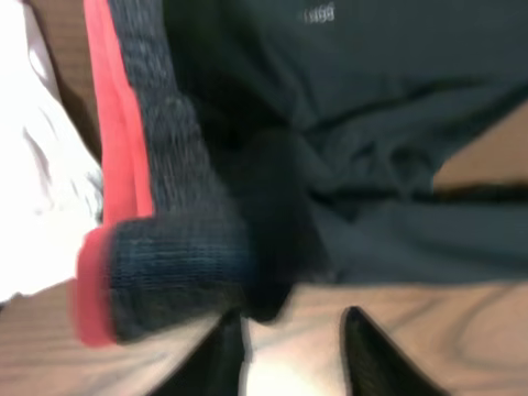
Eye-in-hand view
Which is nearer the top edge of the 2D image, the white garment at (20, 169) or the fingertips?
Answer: the white garment at (20, 169)
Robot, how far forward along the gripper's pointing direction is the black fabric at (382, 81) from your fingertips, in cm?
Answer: around 24.9 centimeters
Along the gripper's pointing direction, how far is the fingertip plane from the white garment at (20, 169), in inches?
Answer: around 4.6 inches
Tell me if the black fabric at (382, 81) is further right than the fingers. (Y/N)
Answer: Y
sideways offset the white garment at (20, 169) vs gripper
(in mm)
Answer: 157 millimeters left
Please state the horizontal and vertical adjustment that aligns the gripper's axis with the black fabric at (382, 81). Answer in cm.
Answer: 7.5 centimeters right and 2.7 centimeters up
